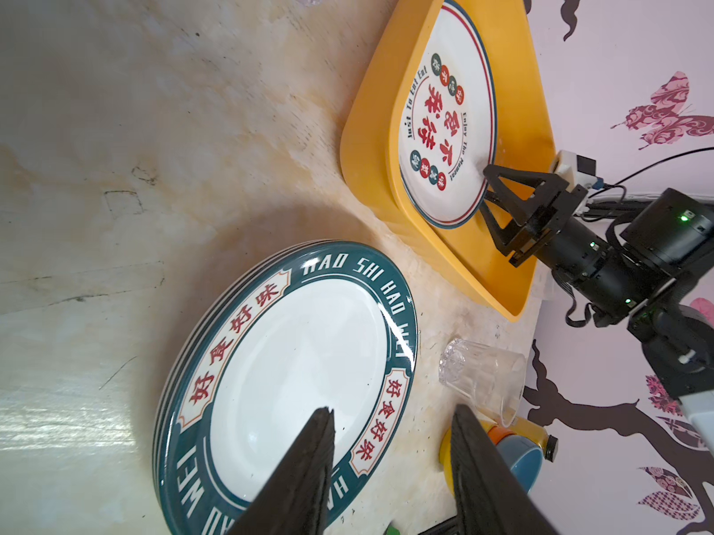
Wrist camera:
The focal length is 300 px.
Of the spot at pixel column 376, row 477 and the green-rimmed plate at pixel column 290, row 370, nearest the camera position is the green-rimmed plate at pixel column 290, row 370.
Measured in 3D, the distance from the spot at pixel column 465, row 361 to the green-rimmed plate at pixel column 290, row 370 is 24.6cm.
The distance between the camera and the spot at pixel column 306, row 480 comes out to 7.1cm.
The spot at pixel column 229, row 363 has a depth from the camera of 18.3cm.
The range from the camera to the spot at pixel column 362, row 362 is 27.0cm.
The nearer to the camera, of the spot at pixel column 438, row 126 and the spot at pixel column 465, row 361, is the spot at pixel column 438, row 126.
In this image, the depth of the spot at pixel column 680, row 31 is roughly 38.9cm.
